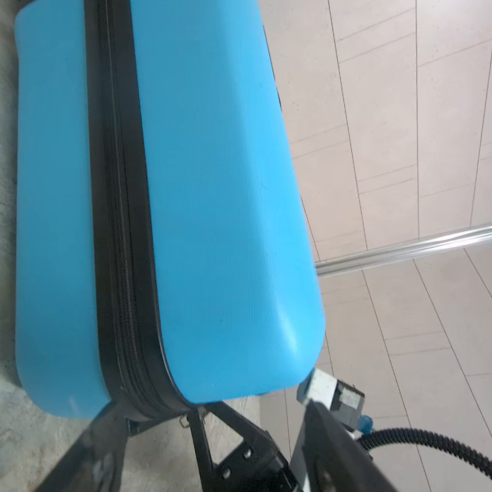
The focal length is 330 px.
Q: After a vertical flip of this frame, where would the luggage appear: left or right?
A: left
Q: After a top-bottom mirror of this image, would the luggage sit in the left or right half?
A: left
